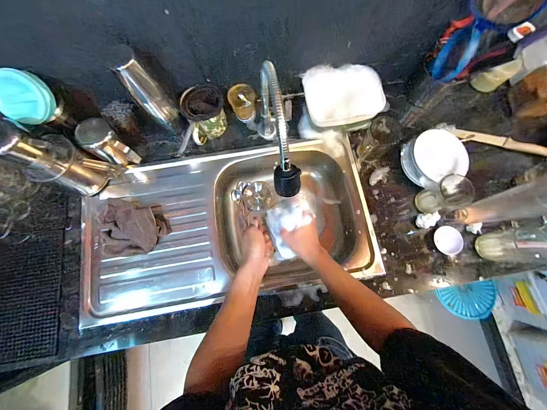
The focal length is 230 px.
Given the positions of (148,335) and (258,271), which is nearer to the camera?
(258,271)

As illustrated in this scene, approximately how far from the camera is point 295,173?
0.400 m

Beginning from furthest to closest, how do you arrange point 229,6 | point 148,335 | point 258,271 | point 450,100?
point 450,100
point 148,335
point 229,6
point 258,271

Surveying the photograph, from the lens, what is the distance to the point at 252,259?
1.466 feet

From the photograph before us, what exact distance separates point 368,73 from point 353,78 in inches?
1.75

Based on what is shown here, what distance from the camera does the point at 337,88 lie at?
0.598 meters

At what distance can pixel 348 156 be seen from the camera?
0.655 metres

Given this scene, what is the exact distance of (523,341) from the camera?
3.514 feet

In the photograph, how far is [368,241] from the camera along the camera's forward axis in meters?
0.604

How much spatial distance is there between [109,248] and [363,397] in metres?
0.612

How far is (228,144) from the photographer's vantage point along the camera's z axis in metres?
0.699

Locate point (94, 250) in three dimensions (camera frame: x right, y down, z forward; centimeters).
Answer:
(-45.3, 11.5, 59.5)

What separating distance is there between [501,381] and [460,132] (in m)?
1.521

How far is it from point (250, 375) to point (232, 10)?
2.259 ft

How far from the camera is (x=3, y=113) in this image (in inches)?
19.01

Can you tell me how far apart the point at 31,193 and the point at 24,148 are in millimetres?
159

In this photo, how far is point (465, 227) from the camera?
23.99 inches

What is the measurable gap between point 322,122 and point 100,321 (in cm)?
74.8

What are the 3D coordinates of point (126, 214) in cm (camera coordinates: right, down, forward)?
(-36.5, 2.3, 58.3)

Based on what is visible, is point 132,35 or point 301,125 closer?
point 132,35

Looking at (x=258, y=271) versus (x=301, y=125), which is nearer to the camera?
(x=258, y=271)

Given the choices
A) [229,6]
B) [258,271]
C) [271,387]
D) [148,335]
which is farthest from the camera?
[148,335]

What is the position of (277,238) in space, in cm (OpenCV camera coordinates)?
(0.9, 7.3, 51.9)
